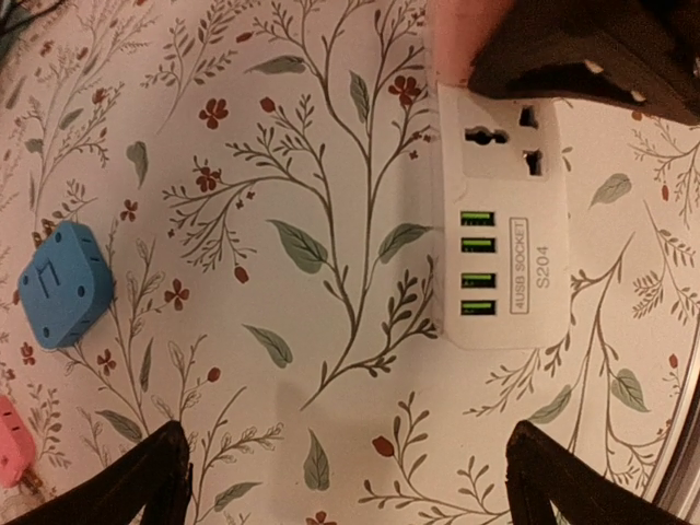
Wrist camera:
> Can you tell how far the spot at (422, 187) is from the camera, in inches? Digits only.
6.2
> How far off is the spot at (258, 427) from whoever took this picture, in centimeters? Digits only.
15.8
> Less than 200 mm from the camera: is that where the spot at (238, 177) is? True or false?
True.
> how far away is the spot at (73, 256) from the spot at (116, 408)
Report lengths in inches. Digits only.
3.4
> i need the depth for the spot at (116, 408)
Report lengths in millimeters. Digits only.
167
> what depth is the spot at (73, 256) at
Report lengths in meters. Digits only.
0.159
